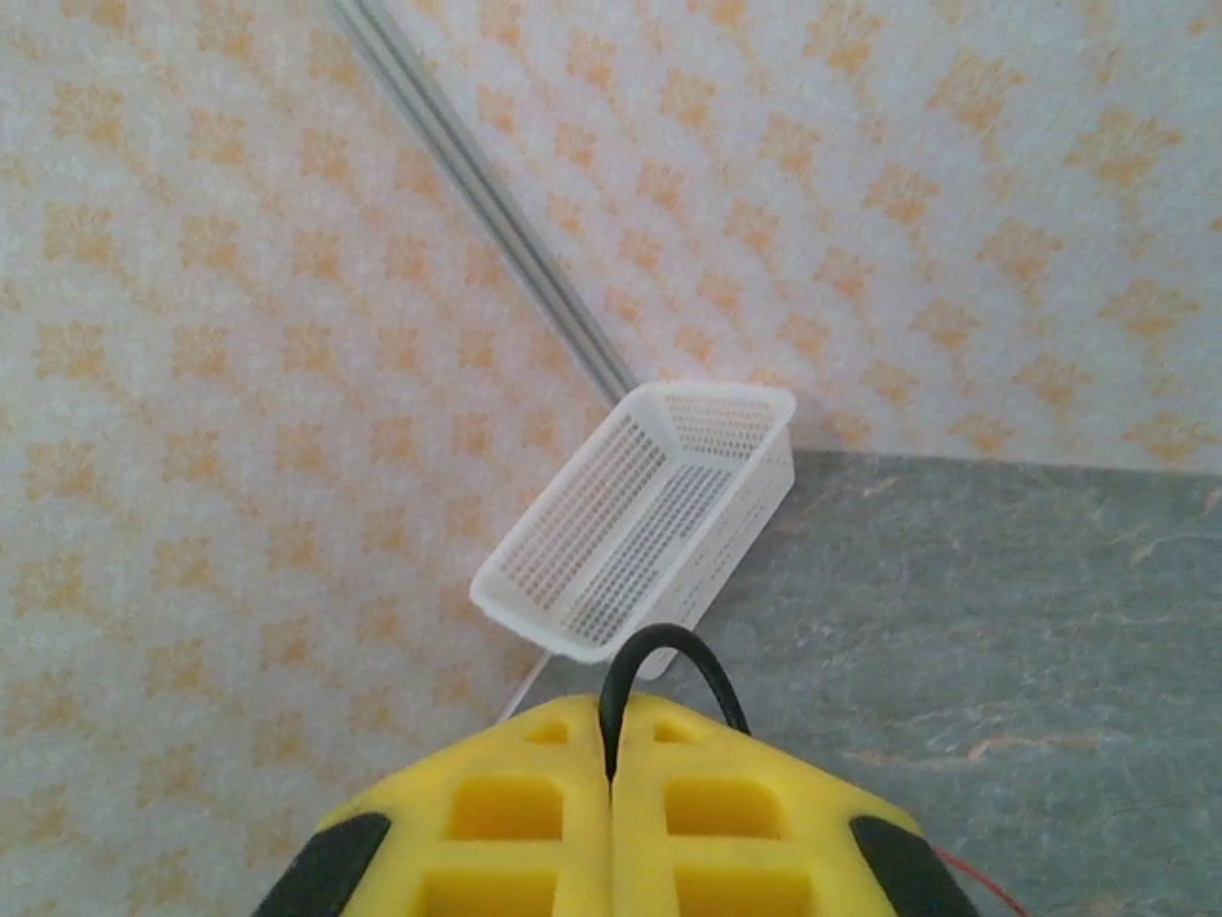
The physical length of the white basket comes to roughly thirty-five centimetres.
